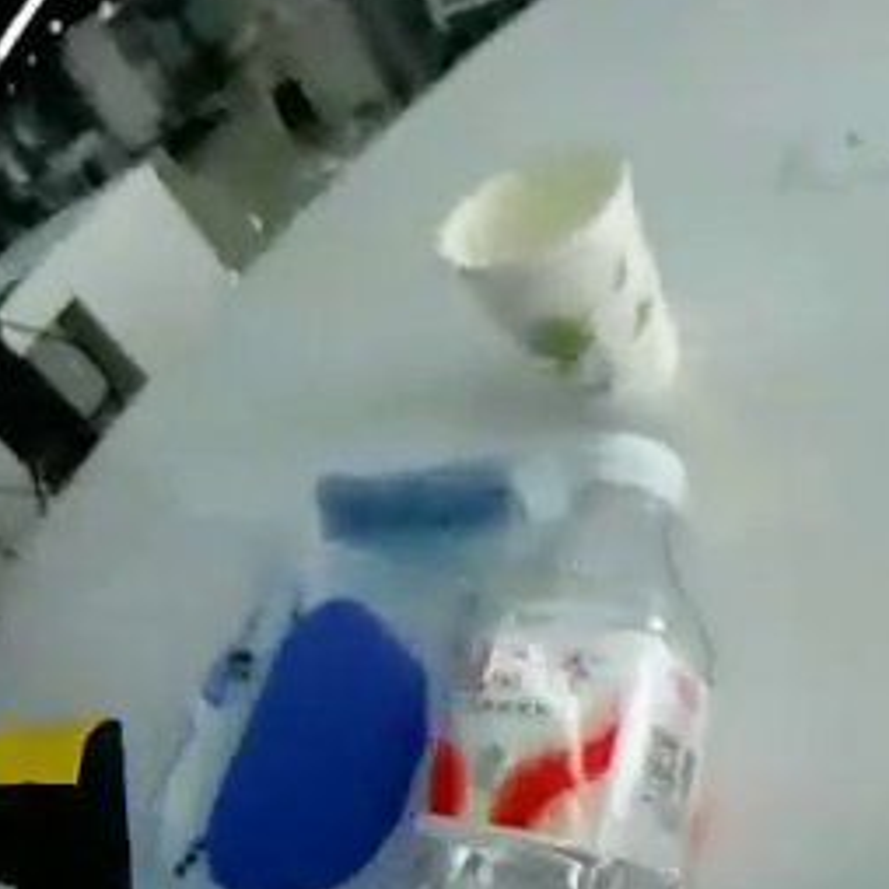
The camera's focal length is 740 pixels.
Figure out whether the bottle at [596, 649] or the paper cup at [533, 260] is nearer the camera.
The bottle

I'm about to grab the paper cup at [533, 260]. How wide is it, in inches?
Approximately 2.3 in

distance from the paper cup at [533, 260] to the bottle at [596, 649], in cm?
Approximately 11.9 cm

